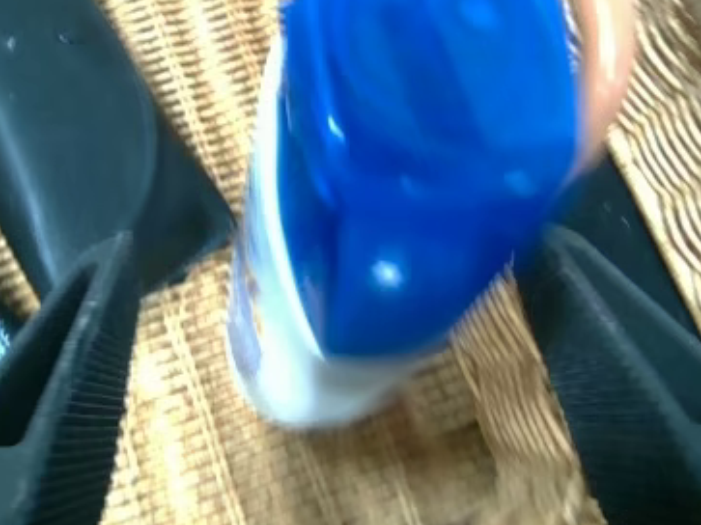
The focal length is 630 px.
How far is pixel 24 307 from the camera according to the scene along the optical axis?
0.668 feet

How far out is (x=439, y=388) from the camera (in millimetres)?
227

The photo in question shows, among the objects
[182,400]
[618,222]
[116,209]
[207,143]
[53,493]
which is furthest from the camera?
[618,222]

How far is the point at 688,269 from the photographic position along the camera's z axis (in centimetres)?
25.6

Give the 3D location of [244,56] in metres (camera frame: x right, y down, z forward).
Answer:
(-0.044, -0.085, 0.255)

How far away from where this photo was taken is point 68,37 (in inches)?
8.07

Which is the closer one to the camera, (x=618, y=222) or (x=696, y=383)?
(x=696, y=383)

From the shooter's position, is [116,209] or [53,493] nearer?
[53,493]

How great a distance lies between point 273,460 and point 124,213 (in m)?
0.096

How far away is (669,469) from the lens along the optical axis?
87mm

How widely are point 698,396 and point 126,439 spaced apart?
0.555 feet

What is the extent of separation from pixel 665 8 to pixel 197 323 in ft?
0.650

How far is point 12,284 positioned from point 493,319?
0.537ft

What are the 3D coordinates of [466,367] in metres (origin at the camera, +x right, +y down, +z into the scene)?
(0.040, 0.037, 0.226)

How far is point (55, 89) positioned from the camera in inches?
7.69

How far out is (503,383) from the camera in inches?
8.06

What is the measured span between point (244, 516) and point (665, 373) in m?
0.149

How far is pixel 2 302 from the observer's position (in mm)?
198

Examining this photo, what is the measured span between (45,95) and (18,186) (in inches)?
1.27

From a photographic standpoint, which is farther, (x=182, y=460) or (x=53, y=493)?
(x=182, y=460)

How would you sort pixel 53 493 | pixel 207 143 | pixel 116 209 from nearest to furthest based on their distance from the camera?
pixel 53 493 → pixel 116 209 → pixel 207 143

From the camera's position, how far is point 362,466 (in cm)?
21.4

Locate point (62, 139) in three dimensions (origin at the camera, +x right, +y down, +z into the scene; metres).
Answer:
(-0.092, -0.039, 0.190)
